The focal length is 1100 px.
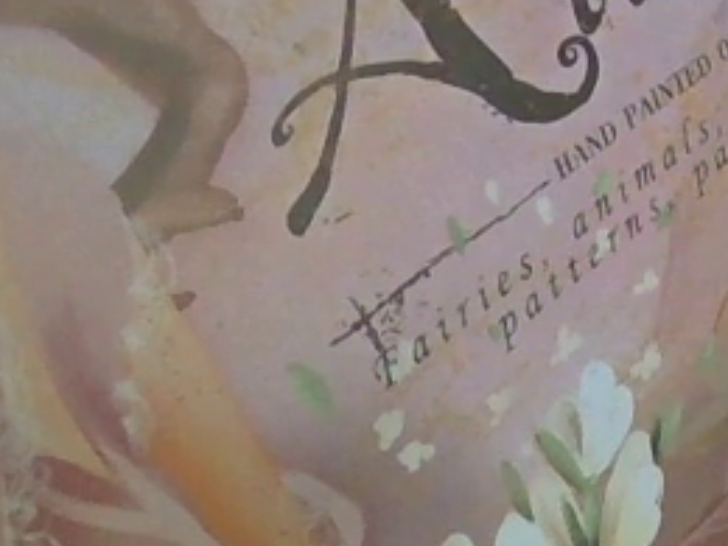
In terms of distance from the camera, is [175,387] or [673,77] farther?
[673,77]

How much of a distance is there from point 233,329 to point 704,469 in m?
0.061

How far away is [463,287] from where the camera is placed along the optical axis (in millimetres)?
101

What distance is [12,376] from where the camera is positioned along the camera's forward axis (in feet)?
0.263

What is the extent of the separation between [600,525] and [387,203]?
0.143ft

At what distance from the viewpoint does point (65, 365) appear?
0.082m

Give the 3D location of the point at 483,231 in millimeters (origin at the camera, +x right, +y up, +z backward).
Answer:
(11, 4, -102)

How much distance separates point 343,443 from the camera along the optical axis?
0.096 metres

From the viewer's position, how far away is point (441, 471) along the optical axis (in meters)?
0.102

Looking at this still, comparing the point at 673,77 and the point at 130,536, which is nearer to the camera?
the point at 130,536

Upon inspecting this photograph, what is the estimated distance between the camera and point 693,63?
0.114 m

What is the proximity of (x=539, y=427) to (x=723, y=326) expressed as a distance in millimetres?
28

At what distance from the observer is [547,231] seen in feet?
0.348

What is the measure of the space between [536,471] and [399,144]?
3.6 centimetres

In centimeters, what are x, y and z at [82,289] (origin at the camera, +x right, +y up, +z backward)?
(-2.0, -0.1, -8.2)

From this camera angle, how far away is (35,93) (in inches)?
3.10

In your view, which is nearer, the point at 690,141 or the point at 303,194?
the point at 303,194

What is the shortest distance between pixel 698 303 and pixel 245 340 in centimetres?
5.4

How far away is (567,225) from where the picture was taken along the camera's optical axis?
0.107 metres

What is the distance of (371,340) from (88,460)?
2.5cm

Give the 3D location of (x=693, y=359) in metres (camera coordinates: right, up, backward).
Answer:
(0.037, -0.010, -0.119)
